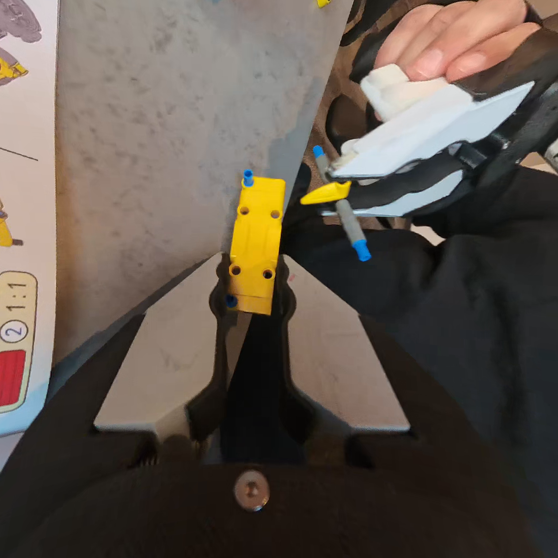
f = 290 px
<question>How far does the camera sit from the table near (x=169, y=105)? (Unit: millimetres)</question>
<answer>132 mm</answer>
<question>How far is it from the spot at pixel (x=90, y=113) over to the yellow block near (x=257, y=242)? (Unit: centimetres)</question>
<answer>8.5 cm</answer>
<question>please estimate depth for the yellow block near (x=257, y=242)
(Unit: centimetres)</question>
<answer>14.8 cm</answer>
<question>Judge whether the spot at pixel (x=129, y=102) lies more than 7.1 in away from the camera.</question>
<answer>no</answer>
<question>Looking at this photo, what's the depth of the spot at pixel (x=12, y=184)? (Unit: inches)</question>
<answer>3.1 in</answer>
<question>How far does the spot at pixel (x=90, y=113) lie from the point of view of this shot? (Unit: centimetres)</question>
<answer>10.4 cm</answer>
